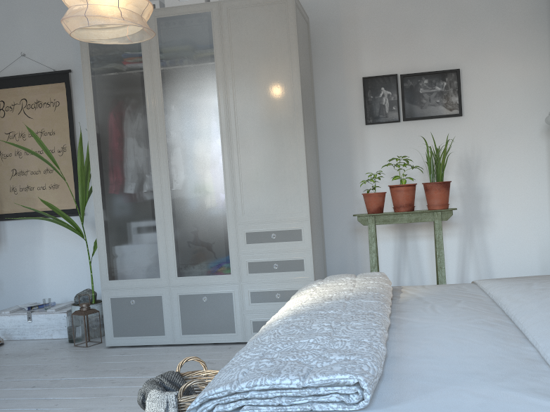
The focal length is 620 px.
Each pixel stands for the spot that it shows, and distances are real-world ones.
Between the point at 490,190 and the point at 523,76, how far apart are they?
2.71 ft

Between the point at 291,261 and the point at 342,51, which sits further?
the point at 342,51

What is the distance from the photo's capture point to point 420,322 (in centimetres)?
174

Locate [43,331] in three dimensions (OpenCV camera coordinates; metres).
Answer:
(-1.70, 0.92, 4.64)

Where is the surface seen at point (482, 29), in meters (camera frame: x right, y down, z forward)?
(1.46, -1.23, 4.34)

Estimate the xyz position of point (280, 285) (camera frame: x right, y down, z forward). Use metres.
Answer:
(0.03, 0.51, 3.93)

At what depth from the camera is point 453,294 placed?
219 centimetres

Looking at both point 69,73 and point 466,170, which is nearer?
point 466,170

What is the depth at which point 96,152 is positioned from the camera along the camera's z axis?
4152 mm

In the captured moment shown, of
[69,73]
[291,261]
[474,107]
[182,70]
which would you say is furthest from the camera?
[182,70]

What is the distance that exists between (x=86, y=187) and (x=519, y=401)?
156 inches

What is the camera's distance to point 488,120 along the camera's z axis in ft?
14.3

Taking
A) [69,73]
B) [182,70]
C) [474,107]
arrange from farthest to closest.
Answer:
[182,70] → [69,73] → [474,107]

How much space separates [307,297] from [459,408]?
1.00 m

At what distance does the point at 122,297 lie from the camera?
13.6 ft

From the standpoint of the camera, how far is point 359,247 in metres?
4.57

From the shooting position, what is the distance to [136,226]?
22.4 ft

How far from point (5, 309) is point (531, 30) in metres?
4.40

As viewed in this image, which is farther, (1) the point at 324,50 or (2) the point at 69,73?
(2) the point at 69,73

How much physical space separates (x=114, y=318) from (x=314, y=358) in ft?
10.2

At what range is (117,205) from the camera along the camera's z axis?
23.2ft

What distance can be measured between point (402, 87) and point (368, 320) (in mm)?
3104

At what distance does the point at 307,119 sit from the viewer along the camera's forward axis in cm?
410
